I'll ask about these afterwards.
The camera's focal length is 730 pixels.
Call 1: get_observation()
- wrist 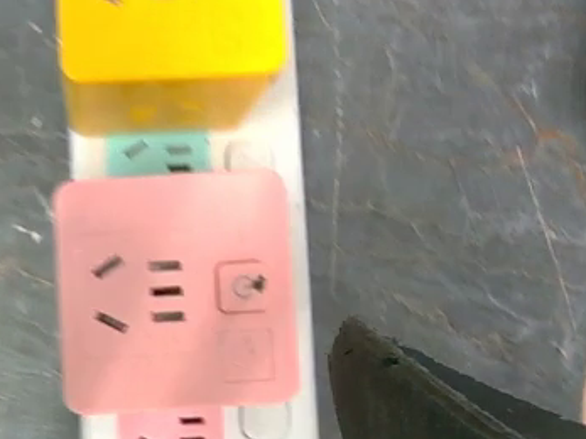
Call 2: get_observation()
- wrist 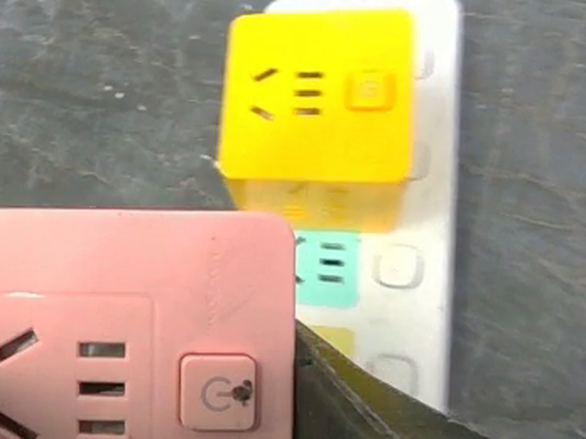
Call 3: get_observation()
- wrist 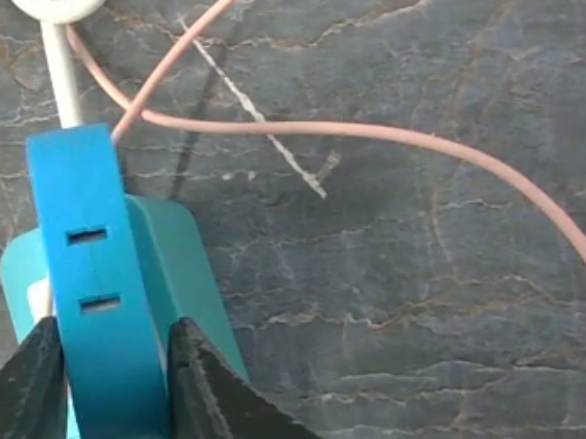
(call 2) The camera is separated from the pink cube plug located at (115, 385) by 0.114 m.
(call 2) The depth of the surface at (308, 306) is 0.280 m.
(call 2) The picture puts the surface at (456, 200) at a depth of 0.321 m.
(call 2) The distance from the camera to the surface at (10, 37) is 0.359 m.
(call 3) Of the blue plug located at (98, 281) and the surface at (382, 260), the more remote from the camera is the surface at (382, 260).
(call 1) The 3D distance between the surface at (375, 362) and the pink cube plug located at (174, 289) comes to 0.068 m.
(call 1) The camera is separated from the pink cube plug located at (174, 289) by 0.180 m.
